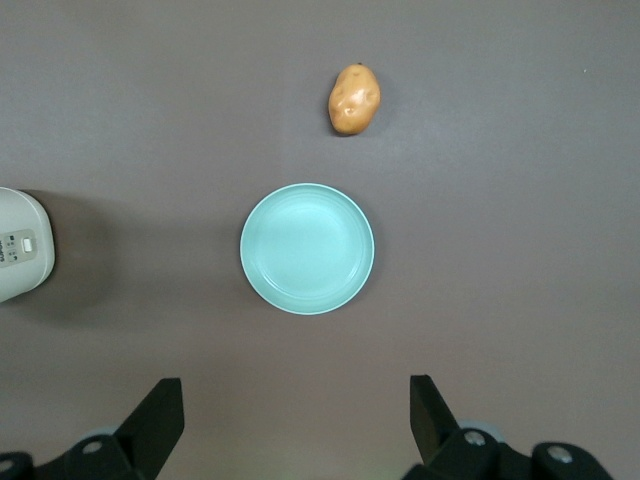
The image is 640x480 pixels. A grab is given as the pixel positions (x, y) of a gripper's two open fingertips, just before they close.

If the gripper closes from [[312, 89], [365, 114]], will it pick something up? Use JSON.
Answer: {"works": false, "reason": "finger_hits_object"}

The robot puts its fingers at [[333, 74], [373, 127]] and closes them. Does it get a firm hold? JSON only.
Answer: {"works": true}

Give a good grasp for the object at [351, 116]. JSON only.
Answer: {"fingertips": [[325, 88], [382, 115]]}

